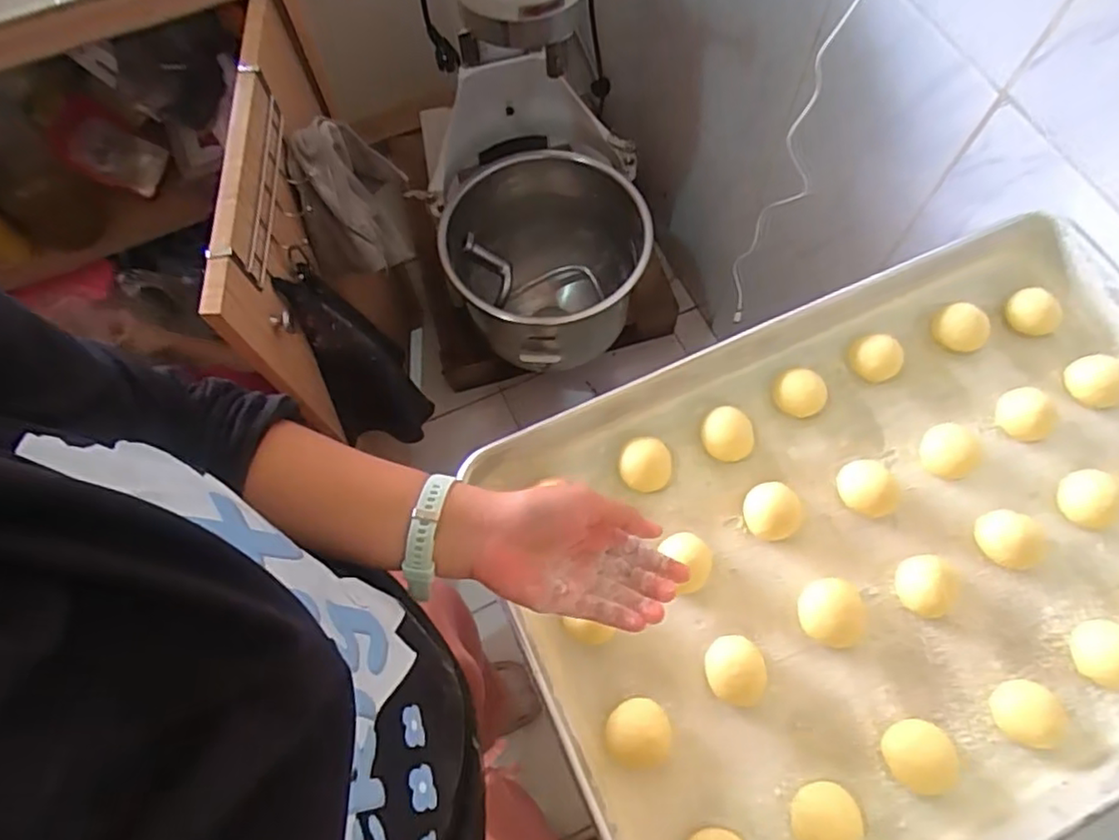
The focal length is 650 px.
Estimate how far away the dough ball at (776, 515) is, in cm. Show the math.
Edge pixels: (742, 511), (803, 511)
Real size ≈ 5.0 cm
Size in pixels = 803 − 742 = 61 px
Depth = focal length × real size / size in pixels = 650 × 5.0 / 61 = 53.3 cm
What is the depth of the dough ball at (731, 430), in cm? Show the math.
Edge pixels: (728, 405), (728, 463)
Real size ≈ 4.9 cm
Size in pixels = 463 − 405 = 58 px
Depth = focal length × real size / size in pixels = 650 × 4.9 / 58 = 54.9 cm
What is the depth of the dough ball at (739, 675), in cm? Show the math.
Edge pixels: (735, 634), (735, 706)
Real size ≈ 5.3 cm
Size in pixels = 706 − 634 = 72 px
Depth = focal length × real size / size in pixels = 650 × 5.3 / 72 = 47.8 cm
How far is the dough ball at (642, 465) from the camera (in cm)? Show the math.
Edge pixels: (645, 437), (645, 493)
Real size ≈ 4.7 cm
Size in pixels = 493 − 437 = 56 px
Depth = focal length × real size / size in pixels = 650 × 4.7 / 56 = 54.6 cm
